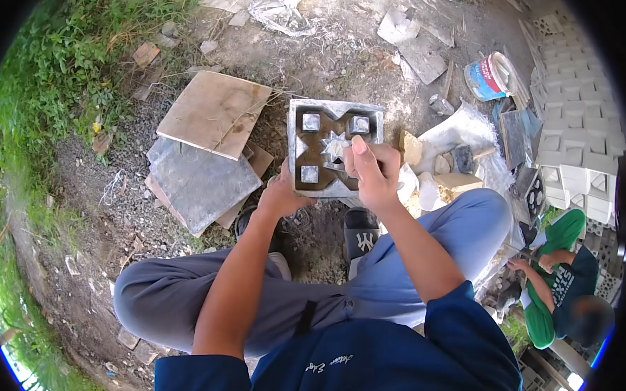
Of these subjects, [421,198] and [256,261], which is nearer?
[256,261]

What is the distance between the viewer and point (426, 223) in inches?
16.68

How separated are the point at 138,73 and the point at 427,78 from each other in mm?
1005

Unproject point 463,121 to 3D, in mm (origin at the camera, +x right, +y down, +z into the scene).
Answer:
(577, -285, 644)

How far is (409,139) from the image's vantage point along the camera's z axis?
0.619 m

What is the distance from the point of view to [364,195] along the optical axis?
0.882ft

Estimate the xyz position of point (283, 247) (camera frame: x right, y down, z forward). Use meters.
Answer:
(-0.089, 0.160, 0.644)

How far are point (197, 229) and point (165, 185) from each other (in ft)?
0.516

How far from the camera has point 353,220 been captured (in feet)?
2.070

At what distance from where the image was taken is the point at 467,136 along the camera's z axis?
672 millimetres

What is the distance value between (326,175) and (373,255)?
248 millimetres

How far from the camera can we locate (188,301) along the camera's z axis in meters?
0.252

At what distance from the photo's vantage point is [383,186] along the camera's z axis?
0.253 m

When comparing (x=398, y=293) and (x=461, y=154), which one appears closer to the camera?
(x=398, y=293)

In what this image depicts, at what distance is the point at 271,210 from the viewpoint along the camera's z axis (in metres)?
0.398

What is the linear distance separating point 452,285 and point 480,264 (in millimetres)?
97

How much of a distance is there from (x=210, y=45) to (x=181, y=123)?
30.7 centimetres

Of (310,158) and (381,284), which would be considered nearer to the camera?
(381,284)

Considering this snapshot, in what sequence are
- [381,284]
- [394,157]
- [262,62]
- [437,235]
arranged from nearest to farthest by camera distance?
[394,157] → [437,235] → [381,284] → [262,62]

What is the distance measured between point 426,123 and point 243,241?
68.2 centimetres

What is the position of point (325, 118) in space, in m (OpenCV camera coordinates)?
(0.034, -0.199, 0.537)

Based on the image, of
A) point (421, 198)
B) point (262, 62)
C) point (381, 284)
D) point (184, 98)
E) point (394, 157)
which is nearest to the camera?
point (394, 157)

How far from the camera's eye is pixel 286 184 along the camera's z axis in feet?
1.523
